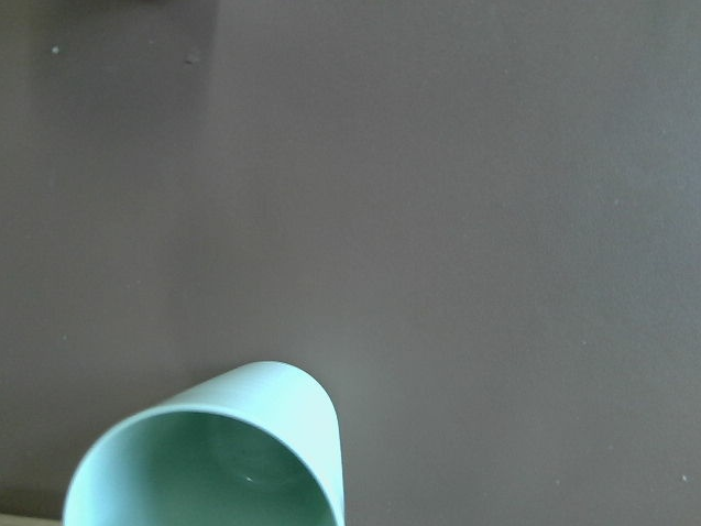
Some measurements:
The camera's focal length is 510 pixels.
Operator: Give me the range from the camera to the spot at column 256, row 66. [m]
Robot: 0.207 m.
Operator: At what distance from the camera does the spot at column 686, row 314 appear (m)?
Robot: 0.202 m.
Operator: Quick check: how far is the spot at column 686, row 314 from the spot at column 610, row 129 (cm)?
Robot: 8.0 cm.
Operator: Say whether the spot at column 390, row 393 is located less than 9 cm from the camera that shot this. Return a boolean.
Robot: False
